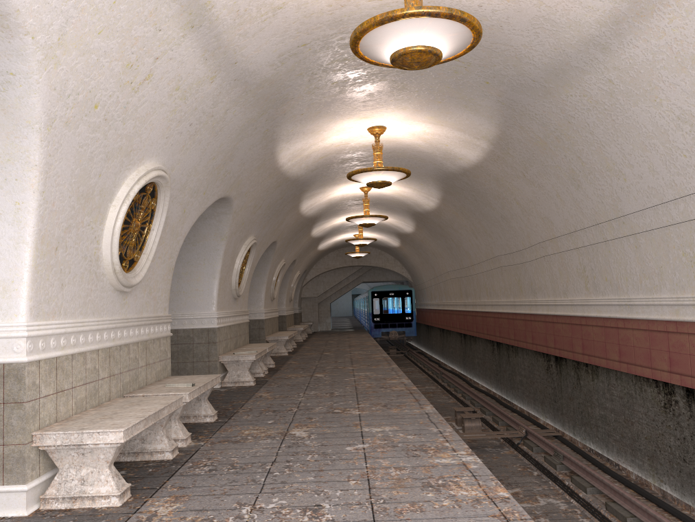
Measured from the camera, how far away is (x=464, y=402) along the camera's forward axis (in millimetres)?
13950

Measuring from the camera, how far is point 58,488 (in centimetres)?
404

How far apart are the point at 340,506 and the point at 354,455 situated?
4.28ft

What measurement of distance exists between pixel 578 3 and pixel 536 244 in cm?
565

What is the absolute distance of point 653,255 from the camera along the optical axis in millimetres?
6710

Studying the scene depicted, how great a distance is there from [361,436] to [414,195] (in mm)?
9313

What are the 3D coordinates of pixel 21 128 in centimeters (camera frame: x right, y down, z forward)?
(-199, -81, 372)

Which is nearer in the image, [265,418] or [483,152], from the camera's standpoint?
[265,418]

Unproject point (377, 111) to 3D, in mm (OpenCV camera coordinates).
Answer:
(432, -2138, 8715)

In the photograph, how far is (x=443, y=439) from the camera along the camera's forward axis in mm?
5581

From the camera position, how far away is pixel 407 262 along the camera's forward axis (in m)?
26.3

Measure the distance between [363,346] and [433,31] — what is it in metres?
14.5

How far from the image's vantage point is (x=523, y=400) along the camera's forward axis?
1244 cm

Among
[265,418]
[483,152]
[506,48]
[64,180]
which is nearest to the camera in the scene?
[64,180]

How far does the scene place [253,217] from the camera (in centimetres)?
1082

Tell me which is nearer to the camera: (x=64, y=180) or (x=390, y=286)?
(x=64, y=180)

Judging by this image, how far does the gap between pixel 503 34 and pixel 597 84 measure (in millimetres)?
1033

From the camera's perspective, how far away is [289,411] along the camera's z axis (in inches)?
291

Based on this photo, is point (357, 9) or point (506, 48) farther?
point (506, 48)

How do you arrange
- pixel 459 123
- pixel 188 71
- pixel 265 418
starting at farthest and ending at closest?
pixel 459 123 → pixel 265 418 → pixel 188 71

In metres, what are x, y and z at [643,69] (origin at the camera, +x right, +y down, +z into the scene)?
(2.56, -1.65, 5.25)

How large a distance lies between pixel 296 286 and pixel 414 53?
830 inches

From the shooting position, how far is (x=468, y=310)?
16.9 meters
